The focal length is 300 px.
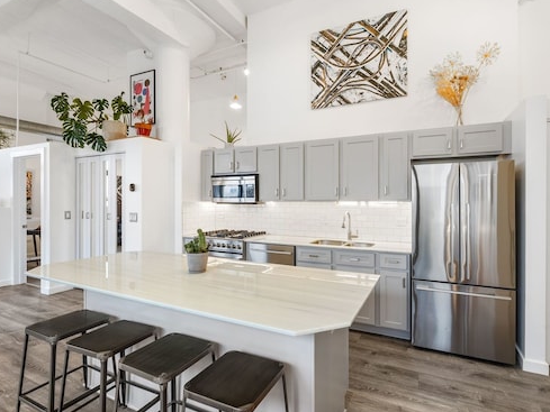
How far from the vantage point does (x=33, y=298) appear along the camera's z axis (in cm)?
501

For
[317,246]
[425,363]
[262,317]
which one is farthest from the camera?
[317,246]

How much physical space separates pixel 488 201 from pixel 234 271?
2.29 m

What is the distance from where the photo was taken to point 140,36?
478 cm

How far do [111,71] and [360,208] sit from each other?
596 centimetres

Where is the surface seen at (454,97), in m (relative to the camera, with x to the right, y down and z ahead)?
(2.04, -1.23, 3.16)

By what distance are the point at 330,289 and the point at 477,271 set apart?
171 cm

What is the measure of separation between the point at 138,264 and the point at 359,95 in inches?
128

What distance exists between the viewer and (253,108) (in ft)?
15.5

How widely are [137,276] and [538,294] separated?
10.5 ft

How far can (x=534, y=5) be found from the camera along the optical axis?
2968 millimetres

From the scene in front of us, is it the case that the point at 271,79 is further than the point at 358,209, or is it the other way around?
the point at 271,79

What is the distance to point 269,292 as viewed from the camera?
1745 mm

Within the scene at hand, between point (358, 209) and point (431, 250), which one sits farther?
point (358, 209)

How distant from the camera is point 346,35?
13.1ft

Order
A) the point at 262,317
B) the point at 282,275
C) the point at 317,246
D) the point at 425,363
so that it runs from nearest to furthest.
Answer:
1. the point at 262,317
2. the point at 282,275
3. the point at 425,363
4. the point at 317,246

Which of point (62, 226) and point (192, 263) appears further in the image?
point (62, 226)

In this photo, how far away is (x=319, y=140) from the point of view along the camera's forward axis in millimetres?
3802

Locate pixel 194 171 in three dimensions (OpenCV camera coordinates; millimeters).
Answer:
(-1241, -547, 4856)

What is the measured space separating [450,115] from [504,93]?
57cm

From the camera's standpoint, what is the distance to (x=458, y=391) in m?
2.16

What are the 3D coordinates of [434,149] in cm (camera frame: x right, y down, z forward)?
(176, -62, 309)

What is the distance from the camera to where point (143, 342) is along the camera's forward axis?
2.18 m
